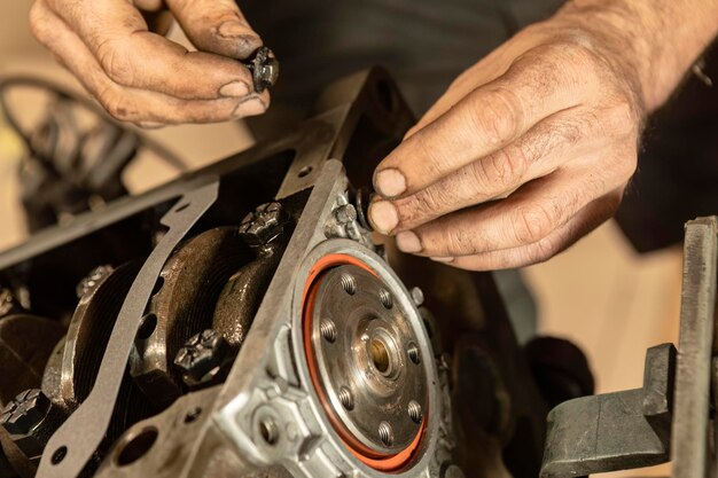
> The orange o-ring seal at column 315, row 379: how long (cm)? Round it.
approximately 9 cm
> What's the actual width across the screw at column 203, row 358 (cm)? Round it.
approximately 2 cm
> For this image, determine the depth of the screw at column 203, row 358. (in cm) Round it.
approximately 56 cm
> Quick one: depth of the orange o-ring seal at column 315, row 379 (cm)? Round it.
approximately 58 cm
